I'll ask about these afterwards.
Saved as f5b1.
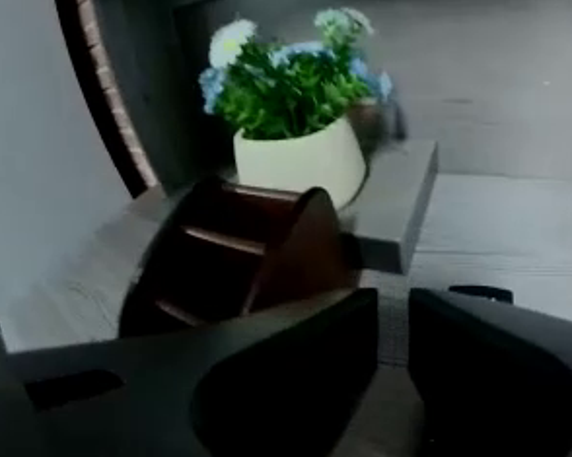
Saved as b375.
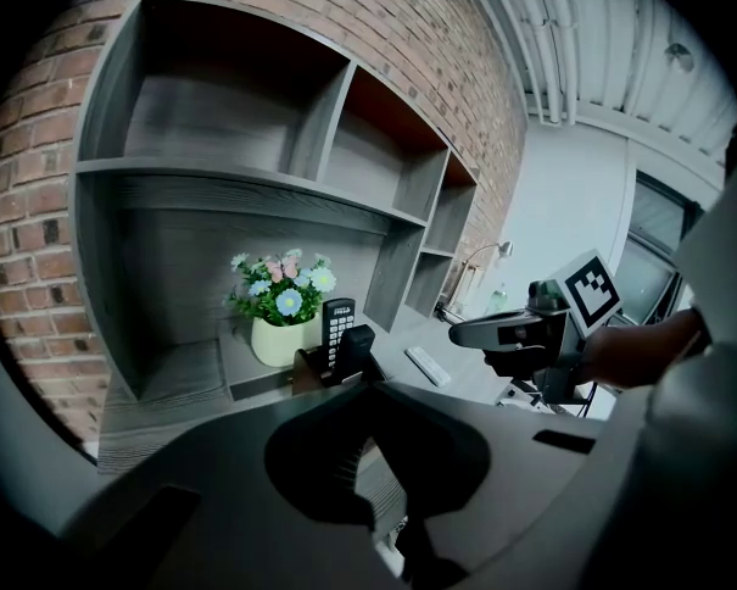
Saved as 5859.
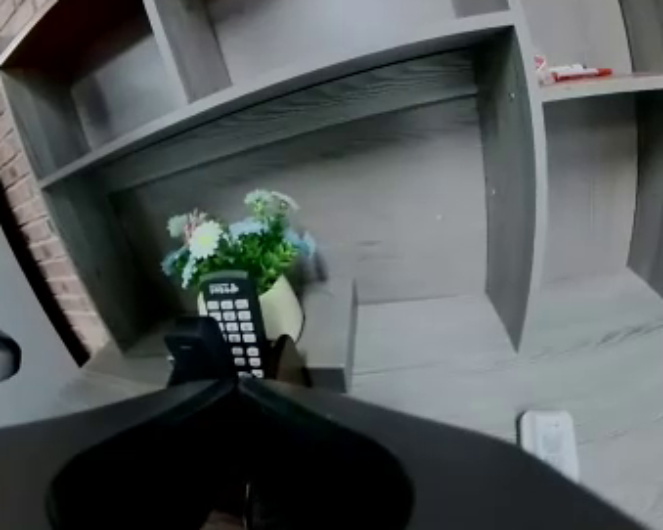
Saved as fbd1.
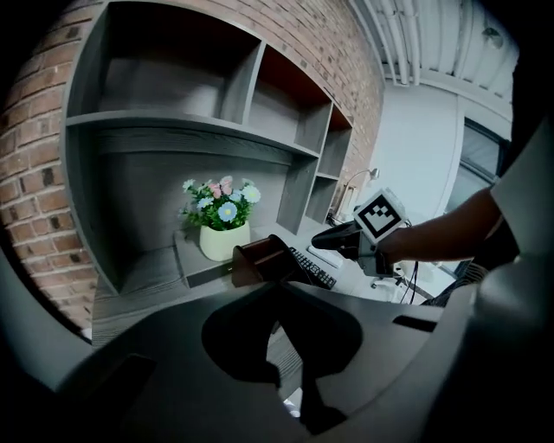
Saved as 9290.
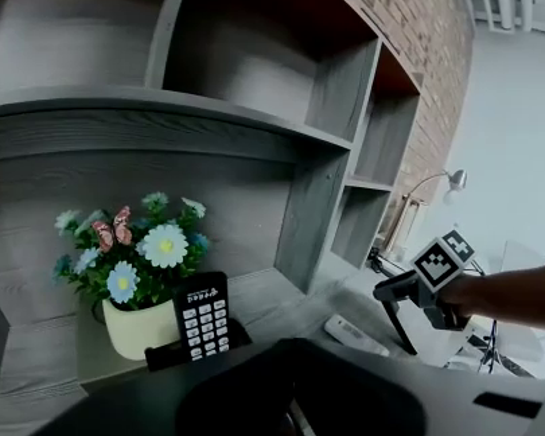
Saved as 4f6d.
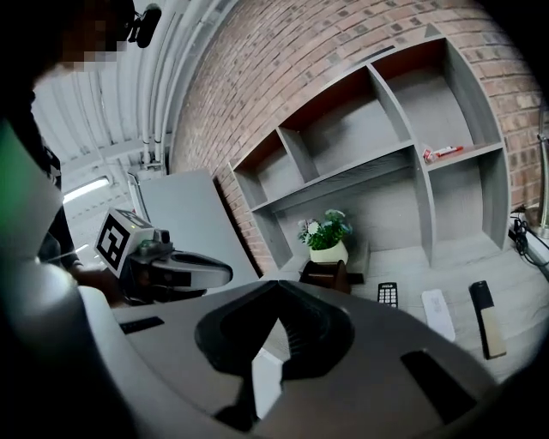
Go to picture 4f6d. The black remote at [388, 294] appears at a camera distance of 0.250 metres.
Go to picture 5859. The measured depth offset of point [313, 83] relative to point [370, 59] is 0.063 metres.
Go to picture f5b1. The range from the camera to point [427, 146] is 0.321 metres.
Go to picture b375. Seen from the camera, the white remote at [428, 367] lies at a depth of 0.440 metres.
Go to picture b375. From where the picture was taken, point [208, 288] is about 0.298 metres away.
